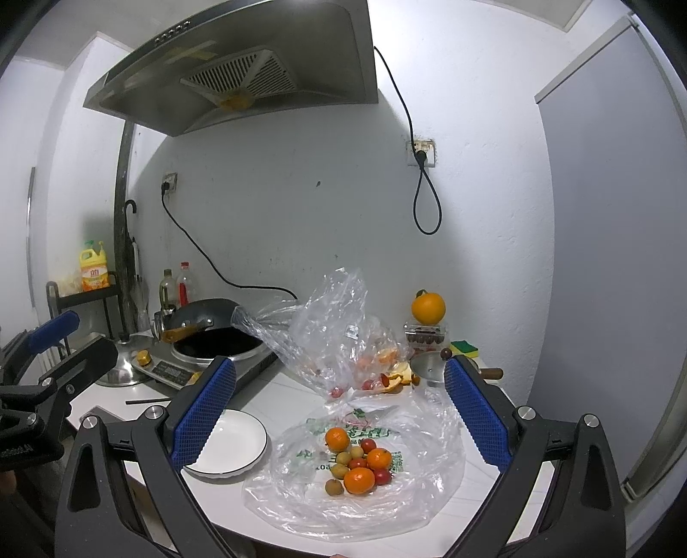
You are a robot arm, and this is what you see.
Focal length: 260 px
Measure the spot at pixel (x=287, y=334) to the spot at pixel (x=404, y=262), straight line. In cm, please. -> 41.6 cm
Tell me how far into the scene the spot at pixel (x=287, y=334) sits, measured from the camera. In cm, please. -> 67.0 cm
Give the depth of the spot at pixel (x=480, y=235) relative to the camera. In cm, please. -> 75.5 cm
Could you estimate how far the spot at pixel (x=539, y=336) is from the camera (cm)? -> 75.3 cm
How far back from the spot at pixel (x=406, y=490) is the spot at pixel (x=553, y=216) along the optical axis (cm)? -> 40.1 cm
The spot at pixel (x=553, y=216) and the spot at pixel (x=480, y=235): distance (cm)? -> 32.3 cm
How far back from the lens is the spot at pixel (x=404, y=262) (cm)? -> 80.9 cm
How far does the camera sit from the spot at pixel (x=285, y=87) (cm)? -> 69.4 cm
